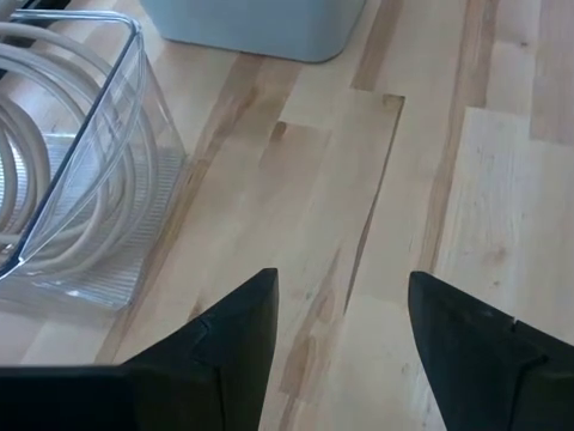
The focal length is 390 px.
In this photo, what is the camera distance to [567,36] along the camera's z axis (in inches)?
11.45

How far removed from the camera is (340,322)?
224mm

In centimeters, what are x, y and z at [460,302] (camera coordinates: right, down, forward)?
(3.8, 1.9, 8.1)

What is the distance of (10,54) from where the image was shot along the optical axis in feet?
0.696

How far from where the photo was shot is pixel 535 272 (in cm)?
21.6

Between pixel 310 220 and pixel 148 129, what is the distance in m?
0.113

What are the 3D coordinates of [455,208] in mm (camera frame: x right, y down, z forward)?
(107, -4, 241)

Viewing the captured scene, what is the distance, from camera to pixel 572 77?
10.74 inches

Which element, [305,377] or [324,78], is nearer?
[305,377]

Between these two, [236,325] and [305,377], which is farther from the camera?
[305,377]

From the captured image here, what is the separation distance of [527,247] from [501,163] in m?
0.060

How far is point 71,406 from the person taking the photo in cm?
3.7

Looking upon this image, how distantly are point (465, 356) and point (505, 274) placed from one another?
0.174 meters

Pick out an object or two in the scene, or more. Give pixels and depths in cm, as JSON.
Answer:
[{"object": "bare wooden table", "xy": [544, 180], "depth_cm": 24.0}]

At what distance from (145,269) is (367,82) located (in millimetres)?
214

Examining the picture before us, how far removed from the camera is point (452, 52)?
0.991ft

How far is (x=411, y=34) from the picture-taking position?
31.8cm

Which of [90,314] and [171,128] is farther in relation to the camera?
[171,128]
